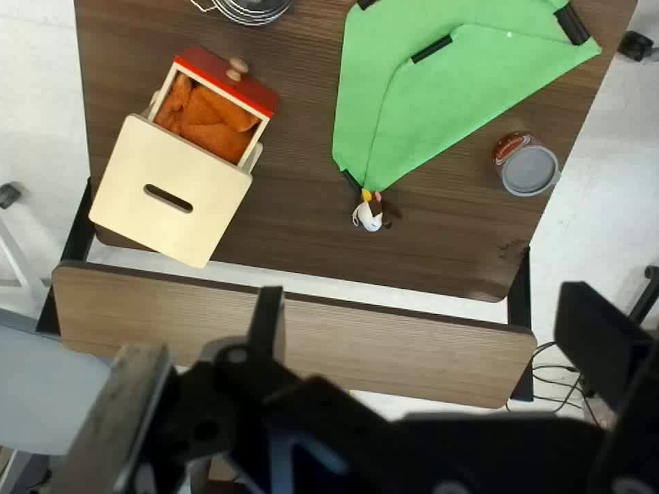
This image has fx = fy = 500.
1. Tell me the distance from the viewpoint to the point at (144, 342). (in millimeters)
695 millimeters
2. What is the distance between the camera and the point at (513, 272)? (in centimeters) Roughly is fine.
74 centimeters
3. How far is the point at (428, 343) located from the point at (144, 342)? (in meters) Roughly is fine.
0.38 meters
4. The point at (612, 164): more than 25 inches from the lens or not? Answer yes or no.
yes
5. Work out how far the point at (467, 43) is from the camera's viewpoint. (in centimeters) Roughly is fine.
58 centimeters
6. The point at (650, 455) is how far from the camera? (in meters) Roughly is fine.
0.08 meters
